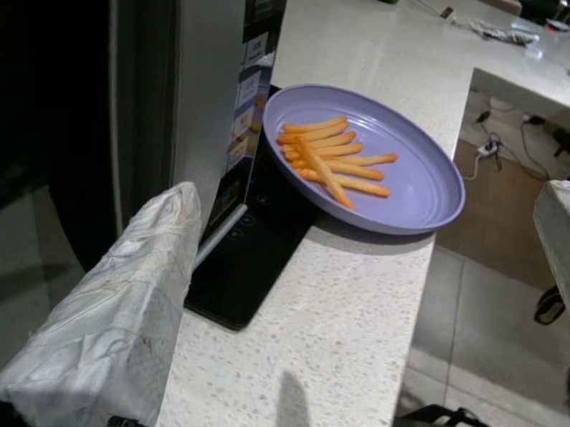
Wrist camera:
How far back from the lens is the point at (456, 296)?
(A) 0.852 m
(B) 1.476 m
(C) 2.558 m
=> (B)
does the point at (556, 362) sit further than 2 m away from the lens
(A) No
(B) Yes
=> (A)
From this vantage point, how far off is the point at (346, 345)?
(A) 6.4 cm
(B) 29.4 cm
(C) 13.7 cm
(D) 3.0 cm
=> (B)
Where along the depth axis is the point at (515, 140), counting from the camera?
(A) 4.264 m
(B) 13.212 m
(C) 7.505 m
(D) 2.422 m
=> (D)
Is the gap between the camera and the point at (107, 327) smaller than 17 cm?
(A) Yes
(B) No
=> (A)
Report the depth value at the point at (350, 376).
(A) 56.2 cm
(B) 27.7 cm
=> (B)
